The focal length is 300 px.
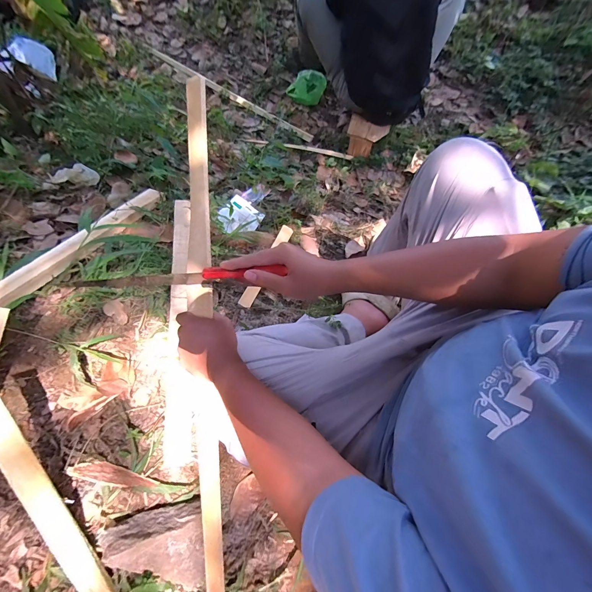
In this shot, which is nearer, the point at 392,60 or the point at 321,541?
the point at 321,541

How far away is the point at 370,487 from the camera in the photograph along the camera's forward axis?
0.29 m

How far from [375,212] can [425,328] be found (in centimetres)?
89.6

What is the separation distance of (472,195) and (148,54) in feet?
7.05

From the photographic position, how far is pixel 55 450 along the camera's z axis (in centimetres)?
53.0

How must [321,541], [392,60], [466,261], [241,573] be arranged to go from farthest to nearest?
[392,60], [241,573], [466,261], [321,541]

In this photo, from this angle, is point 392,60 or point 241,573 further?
point 392,60

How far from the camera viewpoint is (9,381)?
539 millimetres

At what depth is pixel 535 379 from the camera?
23.5 centimetres

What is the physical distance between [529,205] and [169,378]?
748mm

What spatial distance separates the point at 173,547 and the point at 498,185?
805mm

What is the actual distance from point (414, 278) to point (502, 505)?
27.5cm

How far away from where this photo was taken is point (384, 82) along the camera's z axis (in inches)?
49.70

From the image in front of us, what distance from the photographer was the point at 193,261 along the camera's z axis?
543 millimetres

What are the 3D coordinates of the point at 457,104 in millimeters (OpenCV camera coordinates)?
(913, -1084, 1679)

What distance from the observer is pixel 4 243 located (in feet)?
2.34

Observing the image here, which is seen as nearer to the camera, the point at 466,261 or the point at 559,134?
the point at 466,261

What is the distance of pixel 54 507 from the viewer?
0.46m

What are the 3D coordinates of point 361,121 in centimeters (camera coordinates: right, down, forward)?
(30.9, -82.3, 140.1)

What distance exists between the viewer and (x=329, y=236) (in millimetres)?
1078

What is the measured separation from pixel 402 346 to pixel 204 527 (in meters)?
0.46

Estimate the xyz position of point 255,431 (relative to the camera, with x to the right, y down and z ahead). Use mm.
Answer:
(-51, 171, 375)

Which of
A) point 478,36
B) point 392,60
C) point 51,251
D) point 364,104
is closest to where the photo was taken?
point 51,251
